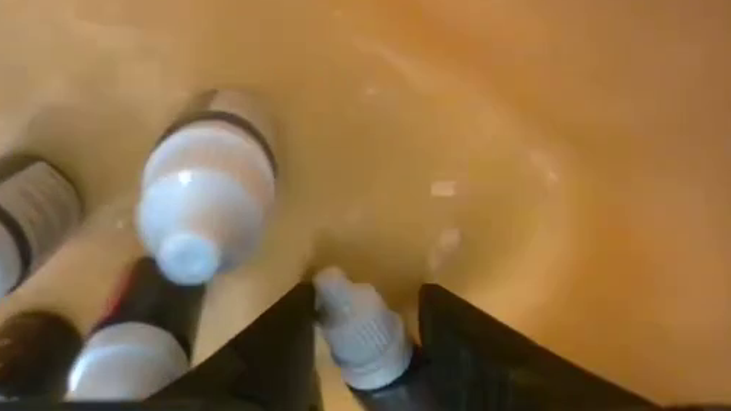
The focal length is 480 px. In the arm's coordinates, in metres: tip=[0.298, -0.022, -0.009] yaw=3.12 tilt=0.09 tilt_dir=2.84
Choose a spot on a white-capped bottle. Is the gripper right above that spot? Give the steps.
White-capped bottle: pixel (366, 342)
Spot straight below the gripper: (373, 312)
Error right in the image ≈ -0.004 m
Error up in the image ≈ 0.003 m
Image right, in the arm's axes = (cos(yaw), sin(yaw)) = (cos(3.12), sin(3.12)) = (-1.000, 0.022)
Image up, in the arm's axes = (-sin(yaw), cos(yaw)) = (-0.022, -1.000)
Move = error right × image right + error up × image up = -0.004 × (-1.000, 0.022) + 0.003 × (-0.022, -1.000) = (0.004, -0.003) m
Goal = tip + move = (0.298, -0.022) + (0.004, -0.003) = (0.302, -0.025) m
Length of the move = √(0.004² + (-0.003)²) = 0.005 m
Lined up (within 0.02 m)? 0.005 < 0.02, so yes
